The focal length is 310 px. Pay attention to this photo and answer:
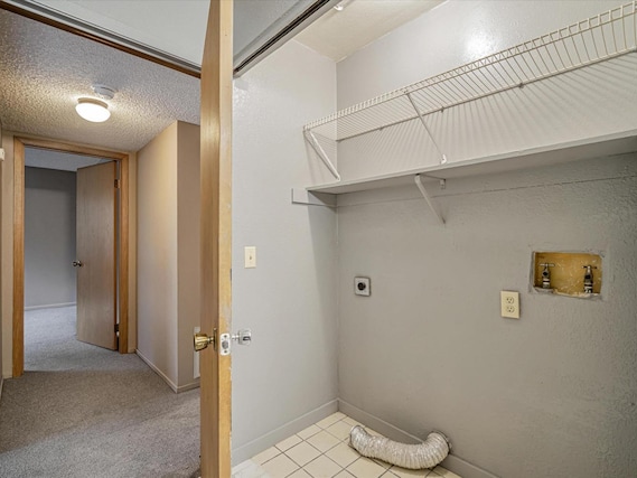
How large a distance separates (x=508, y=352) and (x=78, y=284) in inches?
182

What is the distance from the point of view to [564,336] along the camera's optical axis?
1.27 meters

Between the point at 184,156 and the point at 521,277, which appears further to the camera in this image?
the point at 184,156

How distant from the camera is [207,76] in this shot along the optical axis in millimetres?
1213

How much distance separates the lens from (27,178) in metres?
5.14

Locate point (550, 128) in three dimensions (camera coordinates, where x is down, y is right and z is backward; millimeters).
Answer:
(-470, 983, -1319)

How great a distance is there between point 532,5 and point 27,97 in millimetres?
3091

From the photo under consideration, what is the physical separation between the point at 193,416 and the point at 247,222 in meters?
1.52

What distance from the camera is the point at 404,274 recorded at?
1802 millimetres

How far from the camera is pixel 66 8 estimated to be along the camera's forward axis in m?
1.12

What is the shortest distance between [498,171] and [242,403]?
68.4 inches

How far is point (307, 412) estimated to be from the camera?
196 cm

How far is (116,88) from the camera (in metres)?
2.13

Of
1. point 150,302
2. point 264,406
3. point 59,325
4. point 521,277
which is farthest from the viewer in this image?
point 59,325

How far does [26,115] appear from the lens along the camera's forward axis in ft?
8.23

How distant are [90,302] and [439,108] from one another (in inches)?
166

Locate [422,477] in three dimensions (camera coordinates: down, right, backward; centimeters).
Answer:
(116, 51, -152)

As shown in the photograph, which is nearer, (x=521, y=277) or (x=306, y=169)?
(x=521, y=277)

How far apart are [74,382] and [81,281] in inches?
64.1

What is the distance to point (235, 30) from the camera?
1538 mm

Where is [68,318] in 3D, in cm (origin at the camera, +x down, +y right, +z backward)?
(121, -380, -478)

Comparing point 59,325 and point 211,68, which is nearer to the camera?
point 211,68

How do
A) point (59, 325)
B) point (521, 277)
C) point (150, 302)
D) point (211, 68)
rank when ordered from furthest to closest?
1. point (59, 325)
2. point (150, 302)
3. point (521, 277)
4. point (211, 68)
